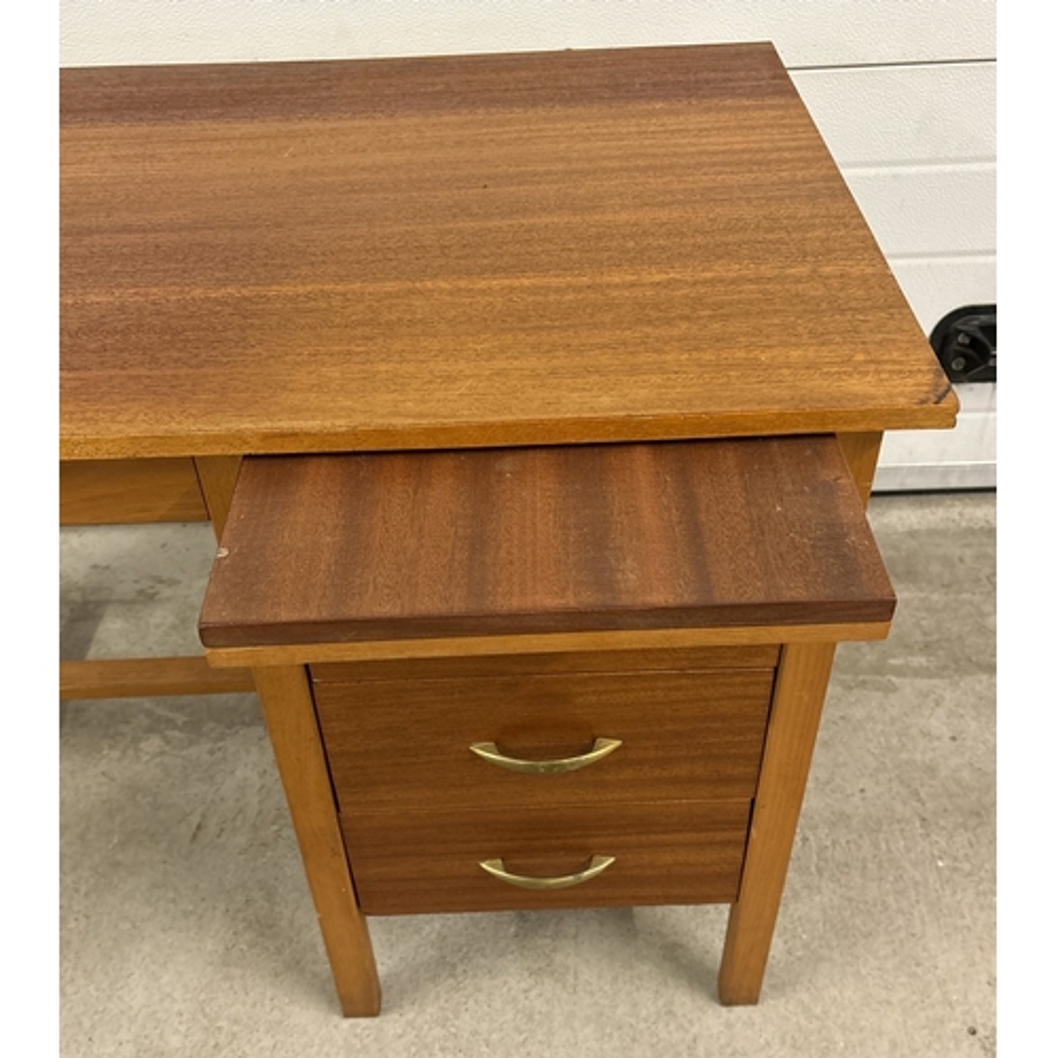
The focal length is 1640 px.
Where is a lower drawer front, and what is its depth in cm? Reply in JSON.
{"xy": [546, 851], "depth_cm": 134.3}
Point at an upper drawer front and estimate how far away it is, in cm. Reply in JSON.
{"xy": [536, 728], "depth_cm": 124.0}
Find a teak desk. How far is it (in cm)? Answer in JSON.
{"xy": [451, 290], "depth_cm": 131.0}
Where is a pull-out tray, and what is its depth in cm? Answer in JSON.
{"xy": [542, 544], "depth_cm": 113.9}
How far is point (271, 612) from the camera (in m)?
1.10
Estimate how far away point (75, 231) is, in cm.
139.7
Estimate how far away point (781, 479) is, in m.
1.18
